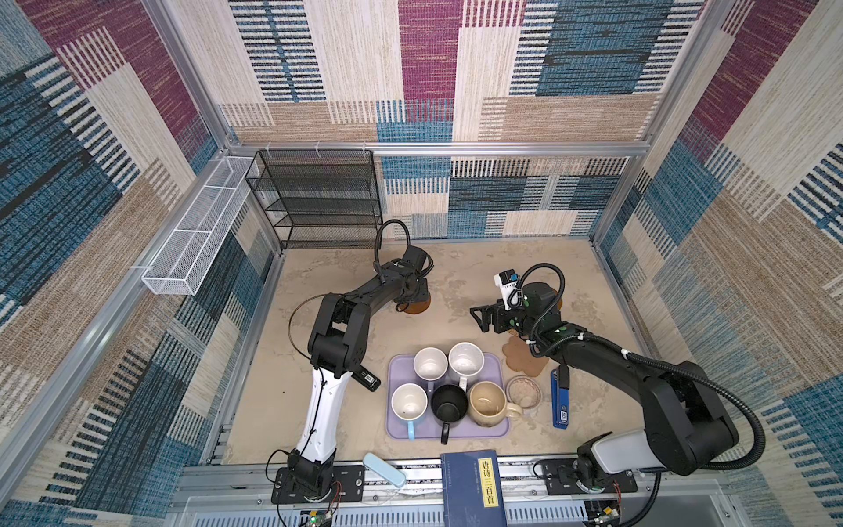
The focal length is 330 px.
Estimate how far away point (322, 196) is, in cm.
110.6
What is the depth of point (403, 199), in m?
1.13
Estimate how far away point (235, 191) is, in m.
0.82
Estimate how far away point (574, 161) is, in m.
1.03
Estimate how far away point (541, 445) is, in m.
0.80
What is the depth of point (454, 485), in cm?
73.8
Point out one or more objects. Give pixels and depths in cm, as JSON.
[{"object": "white mug purple outside", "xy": [430, 363], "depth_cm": 89.6}, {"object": "white ceramic mug", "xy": [466, 359], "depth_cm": 91.3}, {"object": "white mug blue handle", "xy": [409, 401], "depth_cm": 84.9}, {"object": "purple serving tray", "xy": [400, 369], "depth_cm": 91.2}, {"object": "white wire mesh basket", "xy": [223, 188], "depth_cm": 89.5}, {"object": "black wire shelf rack", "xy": [310, 199], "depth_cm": 112.1}]
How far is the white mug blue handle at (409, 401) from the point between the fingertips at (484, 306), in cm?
31.3
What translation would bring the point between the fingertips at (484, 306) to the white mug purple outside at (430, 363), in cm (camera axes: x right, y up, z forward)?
-14.4, -15.5, 0.2
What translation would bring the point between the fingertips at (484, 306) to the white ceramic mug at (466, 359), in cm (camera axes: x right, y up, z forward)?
-4.4, -14.6, 1.9
